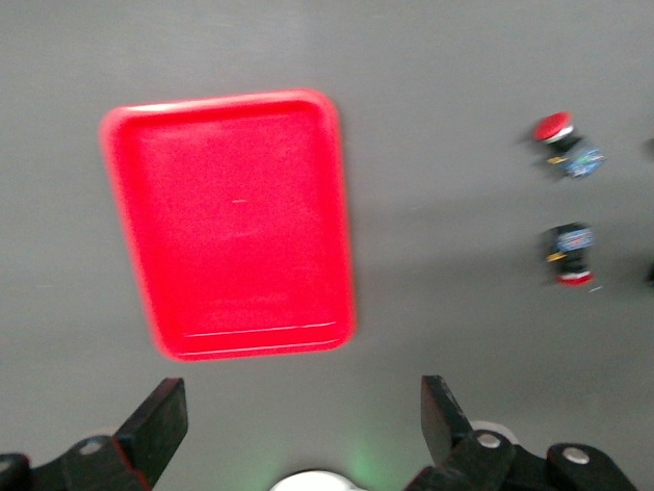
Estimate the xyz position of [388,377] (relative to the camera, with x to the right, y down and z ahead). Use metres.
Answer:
(0.091, 0.195, 0.592)

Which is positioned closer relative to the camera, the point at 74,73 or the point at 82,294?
the point at 74,73

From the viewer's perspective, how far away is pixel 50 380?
0.594m

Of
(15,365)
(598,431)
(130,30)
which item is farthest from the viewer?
(598,431)

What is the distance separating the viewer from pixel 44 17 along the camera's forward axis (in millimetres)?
447

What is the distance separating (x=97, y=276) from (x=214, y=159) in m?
0.232

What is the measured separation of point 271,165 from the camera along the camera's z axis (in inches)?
19.45

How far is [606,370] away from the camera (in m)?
0.589

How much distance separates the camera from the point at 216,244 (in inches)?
20.70

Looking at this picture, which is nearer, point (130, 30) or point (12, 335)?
point (130, 30)

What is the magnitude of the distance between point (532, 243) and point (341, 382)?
0.330 metres

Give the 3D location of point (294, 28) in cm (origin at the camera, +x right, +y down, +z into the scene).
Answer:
(-3.6, -24.1, 44.9)

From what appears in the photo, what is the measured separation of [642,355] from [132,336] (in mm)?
740

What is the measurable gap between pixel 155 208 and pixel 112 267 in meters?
0.107

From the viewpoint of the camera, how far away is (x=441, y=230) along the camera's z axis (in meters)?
0.521

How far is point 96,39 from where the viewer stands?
0.453m

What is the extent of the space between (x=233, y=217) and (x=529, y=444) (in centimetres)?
57.9

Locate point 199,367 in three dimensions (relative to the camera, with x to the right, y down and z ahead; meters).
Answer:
(-0.187, 0.179, 0.586)

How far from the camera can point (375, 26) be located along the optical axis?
44.9cm

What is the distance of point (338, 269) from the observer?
52.5 cm

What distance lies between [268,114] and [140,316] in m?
0.328

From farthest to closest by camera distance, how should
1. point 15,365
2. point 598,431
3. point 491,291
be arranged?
point 598,431 → point 15,365 → point 491,291
